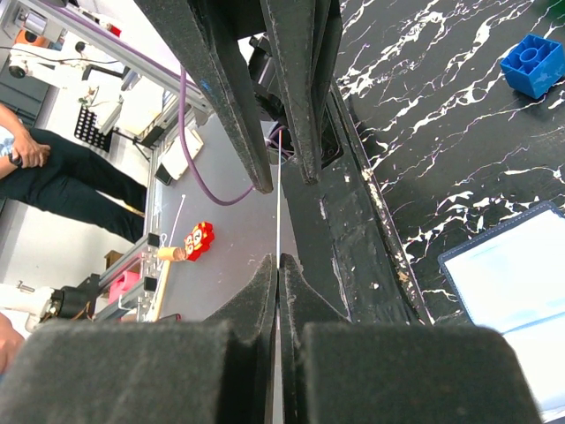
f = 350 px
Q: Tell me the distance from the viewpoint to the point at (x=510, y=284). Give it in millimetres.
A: Roughly 278 mm
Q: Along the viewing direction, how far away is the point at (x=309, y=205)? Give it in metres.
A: Roughly 0.487 m
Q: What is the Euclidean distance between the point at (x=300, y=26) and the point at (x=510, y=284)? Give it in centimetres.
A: Roughly 27.2 cm
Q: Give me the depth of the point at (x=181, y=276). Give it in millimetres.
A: Roughly 670 mm
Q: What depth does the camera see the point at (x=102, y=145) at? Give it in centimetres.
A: Roughly 271.1 cm
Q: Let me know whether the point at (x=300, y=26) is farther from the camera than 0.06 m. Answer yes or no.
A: Yes
